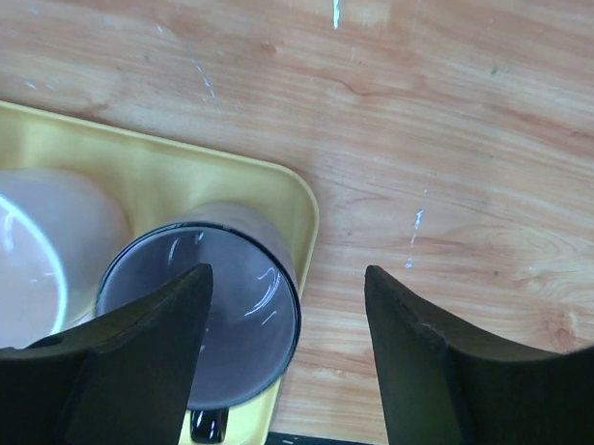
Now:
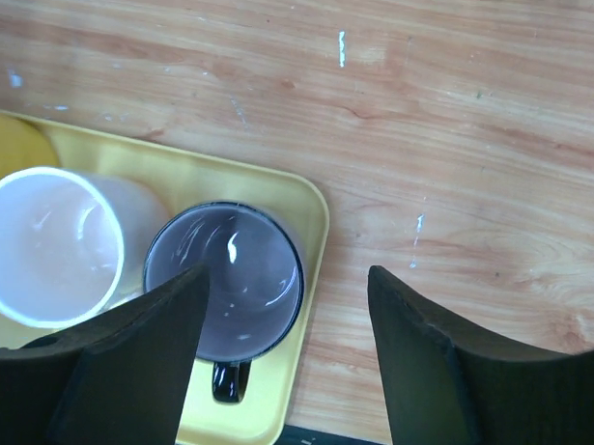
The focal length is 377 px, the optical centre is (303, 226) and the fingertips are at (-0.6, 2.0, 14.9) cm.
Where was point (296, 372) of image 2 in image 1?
[280, 381]
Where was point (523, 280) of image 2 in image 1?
[521, 278]
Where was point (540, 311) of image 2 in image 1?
[535, 309]
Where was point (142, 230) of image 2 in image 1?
[90, 236]
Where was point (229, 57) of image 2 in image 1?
[191, 7]
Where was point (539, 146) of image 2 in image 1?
[553, 133]
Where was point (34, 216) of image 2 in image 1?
out of view
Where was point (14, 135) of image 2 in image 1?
out of view
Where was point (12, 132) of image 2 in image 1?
out of view
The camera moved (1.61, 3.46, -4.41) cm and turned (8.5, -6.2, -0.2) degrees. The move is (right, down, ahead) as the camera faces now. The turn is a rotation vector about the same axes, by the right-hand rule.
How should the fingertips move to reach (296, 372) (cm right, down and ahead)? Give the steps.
Match in image 1: (280, 381)
Lens distortion: small
Without the rotation = (280, 381) rotated by (-8.5, 6.2, 0.2) degrees = (320, 451)
Parallax in y = 451 - 372 = 79 px
Pixels from centre = 451 - 226 = 225 px
Depth = (focal length × move down - pixels from centre × move ahead) / parallax = (377 × 3.46 - 225 × (-4.41)) / 79 = (1304.42 - (-992.25)) / 79 = 2296.67 / 79 = 29.1 cm
Right of the camera = (x - centre x) × depth / focal length = (296 - 303) × 29.1 / 377 = -0.5 cm
Down from the camera = (y - centre y) × depth / focal length = (372 - 226) × 29.1 / 377 = 11.3 cm
From the fingertips = (right, down, depth) - fingertips = (-0.5, 11.3, 29.1) - (-0.6, 2.0, 14.9) = (0.1, 9.3, 14.2) cm
If I closed now, would that point be between the fingertips? no
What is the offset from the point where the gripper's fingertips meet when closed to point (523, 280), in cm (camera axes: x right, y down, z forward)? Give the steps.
Match in image 1: (521, 278)
Lens distortion: small
Without the rotation = (521, 278) rotated by (-8.5, 6.2, 0.2) degrees = (588, 344)
Parallax in x = 588 - 523 = 65 px
Pixels from centre = 588 - 303 = 285 px
Depth = (focal length × move right - pixels from centre × move ahead) / parallax = (377 × 1.61 - 285 × (-4.41)) / 65 = (606.97 - (-1256.85)) / 65 = 1863.82 / 65 = 28.7 cm
Right of the camera ≈ 16.9 cm
Down from the camera ≈ 4.2 cm
From the fingertips = (right, down, depth) - fingertips = (16.9, 4.2, 28.7) - (-0.6, 2.0, 14.9) = (17.5, 2.2, 13.8) cm
If I closed now, would that point be between the fingertips? no
